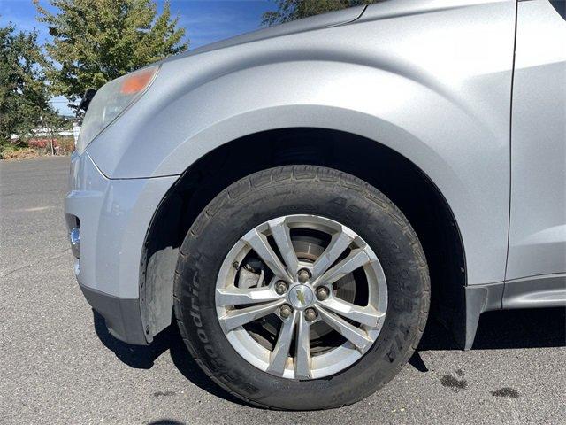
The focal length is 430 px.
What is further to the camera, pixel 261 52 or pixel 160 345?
pixel 160 345

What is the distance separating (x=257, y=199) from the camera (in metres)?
1.65

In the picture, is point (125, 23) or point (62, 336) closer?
point (62, 336)

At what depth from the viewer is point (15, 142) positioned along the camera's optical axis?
2056cm

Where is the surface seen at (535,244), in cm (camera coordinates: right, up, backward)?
(95, -12, -163)

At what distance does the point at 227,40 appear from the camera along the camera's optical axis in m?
1.85

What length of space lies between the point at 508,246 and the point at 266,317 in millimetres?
1005

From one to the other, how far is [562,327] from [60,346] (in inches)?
111

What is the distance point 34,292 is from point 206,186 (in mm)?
2057

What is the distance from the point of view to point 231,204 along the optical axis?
5.47ft

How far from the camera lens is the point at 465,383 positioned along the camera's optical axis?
1.96 m

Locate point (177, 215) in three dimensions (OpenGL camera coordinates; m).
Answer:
(-0.48, -0.01, -1.96)

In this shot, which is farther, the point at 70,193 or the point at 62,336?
the point at 62,336

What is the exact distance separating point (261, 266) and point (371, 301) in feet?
1.55

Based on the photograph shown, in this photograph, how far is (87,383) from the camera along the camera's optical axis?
2041 mm

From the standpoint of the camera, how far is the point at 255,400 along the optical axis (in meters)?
1.77

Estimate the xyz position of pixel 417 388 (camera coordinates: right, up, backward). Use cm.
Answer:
(61, -79, -194)

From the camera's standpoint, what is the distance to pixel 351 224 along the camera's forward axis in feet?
5.40

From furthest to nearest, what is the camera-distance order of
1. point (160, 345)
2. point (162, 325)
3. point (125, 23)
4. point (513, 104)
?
point (125, 23), point (160, 345), point (162, 325), point (513, 104)

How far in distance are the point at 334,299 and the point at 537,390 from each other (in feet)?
3.32

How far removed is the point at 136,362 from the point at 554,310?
2446mm

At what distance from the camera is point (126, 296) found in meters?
1.73

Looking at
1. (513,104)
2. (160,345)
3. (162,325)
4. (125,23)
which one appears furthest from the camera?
(125,23)
